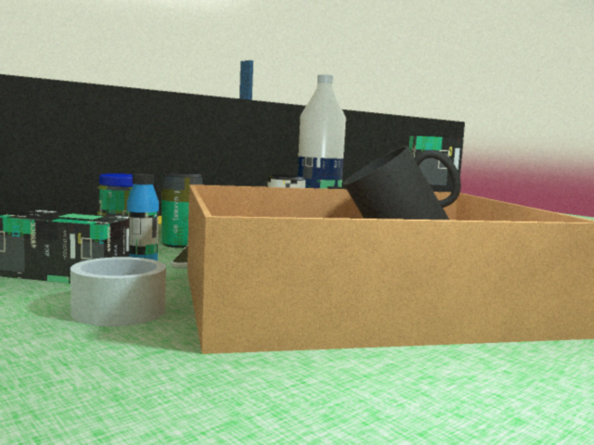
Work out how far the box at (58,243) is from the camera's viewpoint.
68.8 cm.

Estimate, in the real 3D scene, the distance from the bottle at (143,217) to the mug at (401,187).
36.5 cm.

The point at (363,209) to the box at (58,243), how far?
37.1 cm.

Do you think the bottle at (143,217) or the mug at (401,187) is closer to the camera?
The mug.

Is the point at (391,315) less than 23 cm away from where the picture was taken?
Nope.

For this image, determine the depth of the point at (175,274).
76.1 cm.

